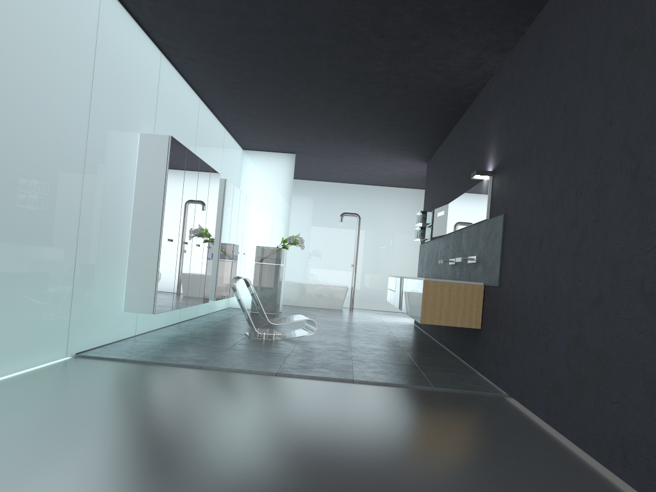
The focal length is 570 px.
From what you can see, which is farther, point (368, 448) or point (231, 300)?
point (231, 300)

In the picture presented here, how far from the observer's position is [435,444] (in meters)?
3.78

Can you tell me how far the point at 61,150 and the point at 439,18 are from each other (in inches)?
156

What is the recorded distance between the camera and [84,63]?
18.0ft

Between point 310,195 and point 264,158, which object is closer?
point 264,158

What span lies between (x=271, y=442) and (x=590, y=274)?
8.01ft

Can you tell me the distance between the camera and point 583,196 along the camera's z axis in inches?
164

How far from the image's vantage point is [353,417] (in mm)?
4303

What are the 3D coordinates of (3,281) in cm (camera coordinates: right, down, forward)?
(-256, 18, 448)

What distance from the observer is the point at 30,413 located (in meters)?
3.70

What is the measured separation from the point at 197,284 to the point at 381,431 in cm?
550

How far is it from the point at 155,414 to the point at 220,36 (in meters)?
4.77

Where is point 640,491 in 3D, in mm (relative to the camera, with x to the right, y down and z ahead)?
(1698, 1265, 3088)

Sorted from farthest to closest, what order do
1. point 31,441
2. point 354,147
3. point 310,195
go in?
point 310,195 → point 354,147 → point 31,441

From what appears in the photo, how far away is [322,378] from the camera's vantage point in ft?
18.8

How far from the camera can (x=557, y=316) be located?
4498 millimetres

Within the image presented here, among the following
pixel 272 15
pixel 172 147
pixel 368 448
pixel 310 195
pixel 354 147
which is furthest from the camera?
pixel 310 195

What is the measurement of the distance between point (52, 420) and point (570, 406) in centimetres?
353

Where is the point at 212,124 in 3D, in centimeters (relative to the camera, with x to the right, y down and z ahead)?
(-214, -247, 1050)

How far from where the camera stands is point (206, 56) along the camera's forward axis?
7.58 metres

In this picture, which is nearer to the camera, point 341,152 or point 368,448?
point 368,448

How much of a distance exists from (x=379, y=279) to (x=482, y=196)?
10039 millimetres

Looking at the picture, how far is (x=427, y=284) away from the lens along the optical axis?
690 centimetres
